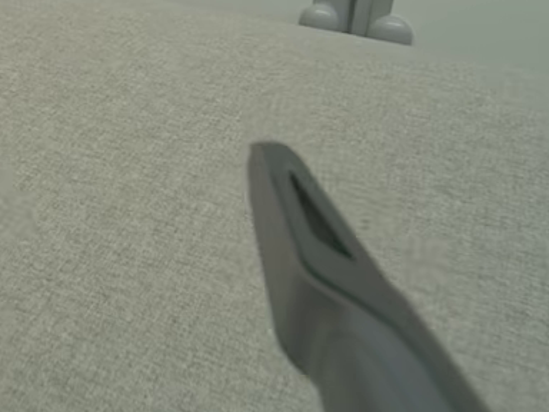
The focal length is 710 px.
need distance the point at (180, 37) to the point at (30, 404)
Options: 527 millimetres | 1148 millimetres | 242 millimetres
242 millimetres
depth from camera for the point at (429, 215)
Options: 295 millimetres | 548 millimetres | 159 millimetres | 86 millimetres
295 millimetres
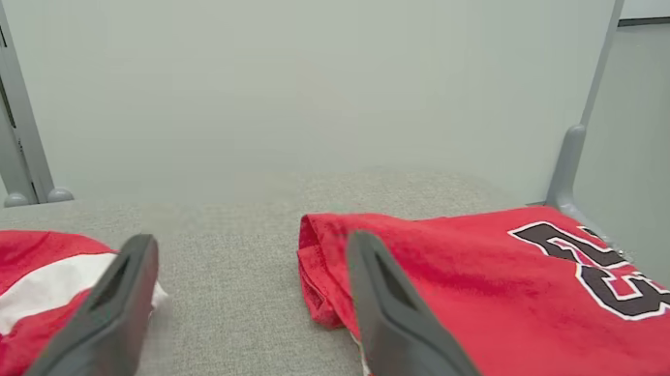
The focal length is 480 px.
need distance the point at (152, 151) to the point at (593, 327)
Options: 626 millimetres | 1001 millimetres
626 millimetres
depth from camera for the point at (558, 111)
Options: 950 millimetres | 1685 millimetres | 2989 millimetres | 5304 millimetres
950 millimetres
